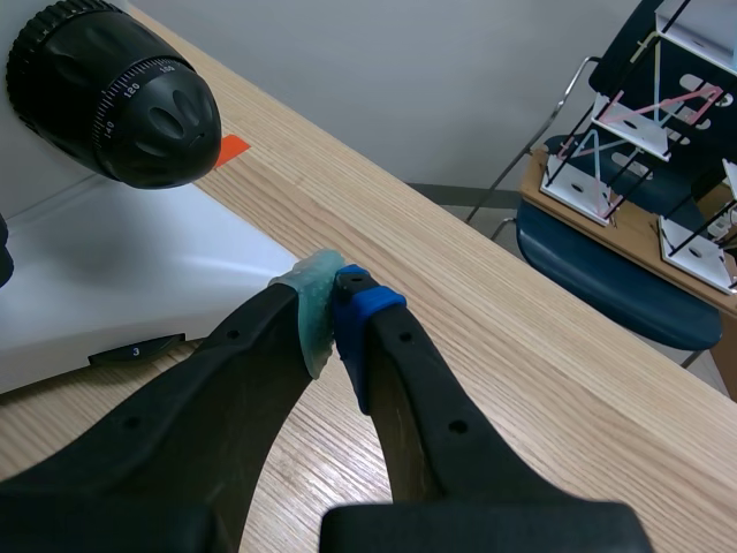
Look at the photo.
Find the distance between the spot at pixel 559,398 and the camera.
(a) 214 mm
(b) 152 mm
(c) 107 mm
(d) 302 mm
(d) 302 mm
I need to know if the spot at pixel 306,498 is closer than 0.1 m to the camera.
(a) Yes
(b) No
(b) No
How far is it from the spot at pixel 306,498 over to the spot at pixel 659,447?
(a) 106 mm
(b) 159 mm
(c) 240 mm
(c) 240 mm
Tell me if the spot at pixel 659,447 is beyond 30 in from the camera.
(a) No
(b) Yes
(a) No
